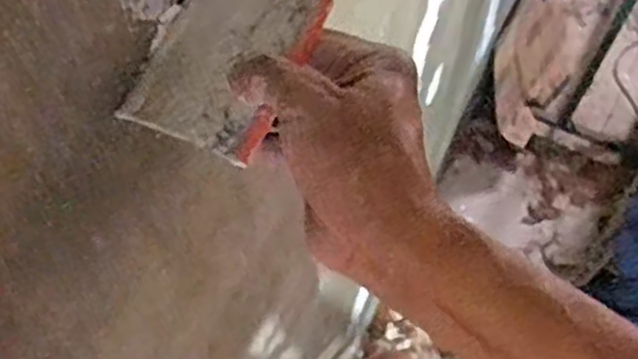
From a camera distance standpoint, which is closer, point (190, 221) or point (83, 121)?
point (83, 121)

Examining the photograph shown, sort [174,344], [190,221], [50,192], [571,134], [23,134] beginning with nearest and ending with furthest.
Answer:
[23,134]
[50,192]
[190,221]
[174,344]
[571,134]

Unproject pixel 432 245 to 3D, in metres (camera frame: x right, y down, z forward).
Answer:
(0.041, 0.024, 0.272)

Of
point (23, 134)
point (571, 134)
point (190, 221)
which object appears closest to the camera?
point (23, 134)

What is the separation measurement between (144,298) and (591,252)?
177.2 centimetres

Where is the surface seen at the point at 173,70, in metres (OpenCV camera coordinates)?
(-0.071, -0.052, 0.366)

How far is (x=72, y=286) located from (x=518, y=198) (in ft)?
7.229

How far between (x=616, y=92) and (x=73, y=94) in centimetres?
266.9

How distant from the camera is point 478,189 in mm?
2482

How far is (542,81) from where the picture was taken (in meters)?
2.581

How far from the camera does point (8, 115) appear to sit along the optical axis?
0.298 metres

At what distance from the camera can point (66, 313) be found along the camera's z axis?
16.38 inches

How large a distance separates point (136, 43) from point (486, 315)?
21.1cm

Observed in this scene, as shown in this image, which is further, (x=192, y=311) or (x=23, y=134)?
(x=192, y=311)

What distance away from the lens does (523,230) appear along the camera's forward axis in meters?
2.468

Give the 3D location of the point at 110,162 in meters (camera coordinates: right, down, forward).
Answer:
(-0.109, -0.008, 0.392)

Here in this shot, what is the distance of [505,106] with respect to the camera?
242.1 cm

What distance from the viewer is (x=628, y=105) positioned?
8.872 feet

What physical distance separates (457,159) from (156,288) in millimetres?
2041

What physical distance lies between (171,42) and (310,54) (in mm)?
91

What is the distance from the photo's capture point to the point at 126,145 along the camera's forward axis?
0.398 metres

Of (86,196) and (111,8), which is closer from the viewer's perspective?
(111,8)

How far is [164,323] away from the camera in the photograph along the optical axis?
0.568 metres
